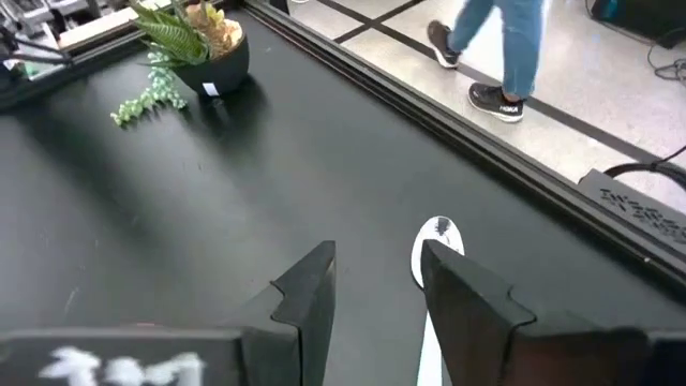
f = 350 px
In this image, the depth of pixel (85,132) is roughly 423 millimetres.
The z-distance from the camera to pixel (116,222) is 333 millimetres.
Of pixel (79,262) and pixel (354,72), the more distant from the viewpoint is pixel (354,72).
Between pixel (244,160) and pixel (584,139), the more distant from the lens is pixel (584,139).
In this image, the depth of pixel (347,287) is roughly 266 millimetres.
